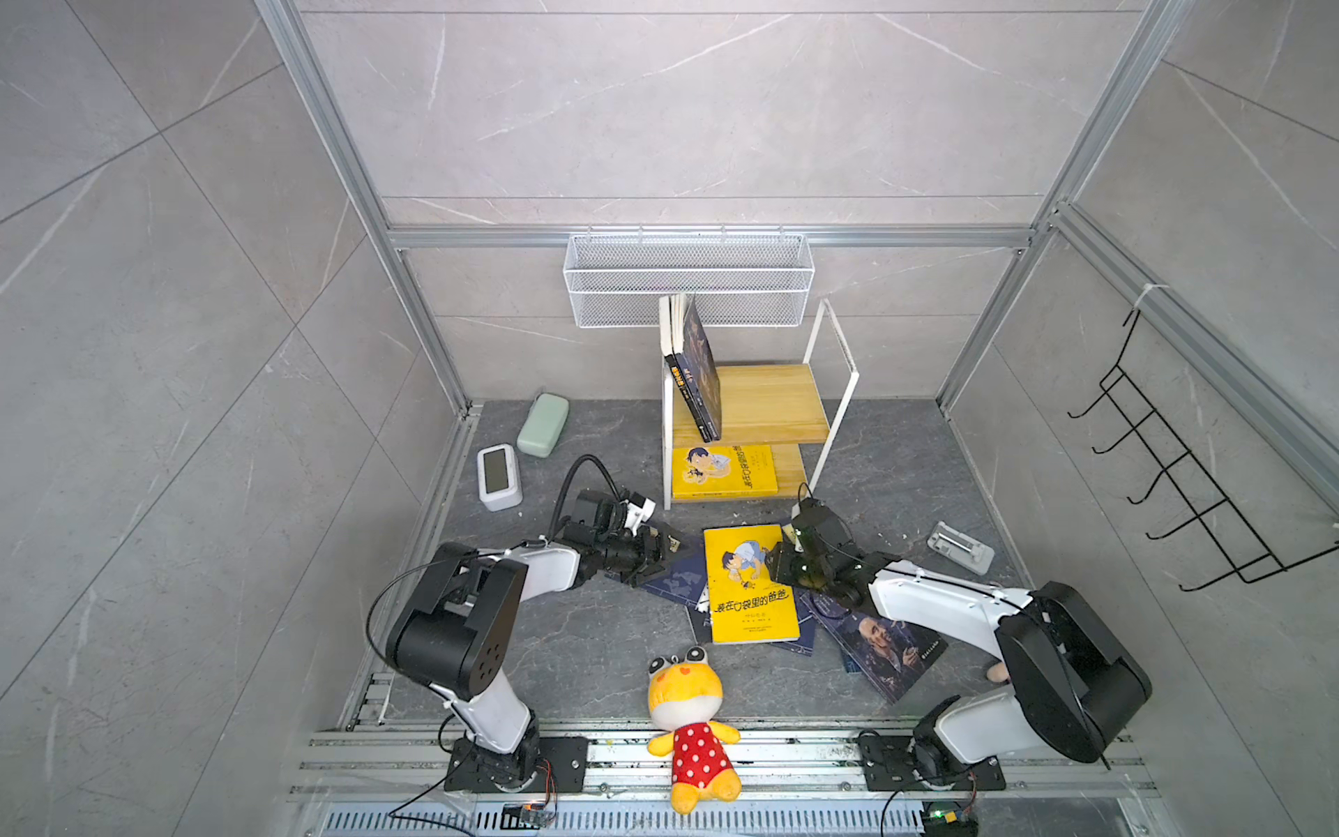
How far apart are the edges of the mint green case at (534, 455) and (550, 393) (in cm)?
18.0
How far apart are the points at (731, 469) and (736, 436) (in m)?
0.17
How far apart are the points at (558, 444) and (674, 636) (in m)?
0.50
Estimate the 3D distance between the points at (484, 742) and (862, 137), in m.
1.03
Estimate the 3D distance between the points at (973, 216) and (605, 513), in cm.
85.0
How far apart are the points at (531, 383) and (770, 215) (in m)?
0.67
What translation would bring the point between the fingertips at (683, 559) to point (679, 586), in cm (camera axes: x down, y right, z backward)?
5.3, -0.6, -1.5
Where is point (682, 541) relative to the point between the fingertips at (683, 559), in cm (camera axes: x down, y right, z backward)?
-3.9, -0.1, 4.3
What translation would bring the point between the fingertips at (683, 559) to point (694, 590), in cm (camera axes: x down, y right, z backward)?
5.6, 2.0, -0.2
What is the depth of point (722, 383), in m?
0.98
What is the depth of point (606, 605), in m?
0.91
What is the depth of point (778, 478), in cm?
103.5
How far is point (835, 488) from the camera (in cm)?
108.0
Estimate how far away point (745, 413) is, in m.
0.93
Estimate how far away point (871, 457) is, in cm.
113.3
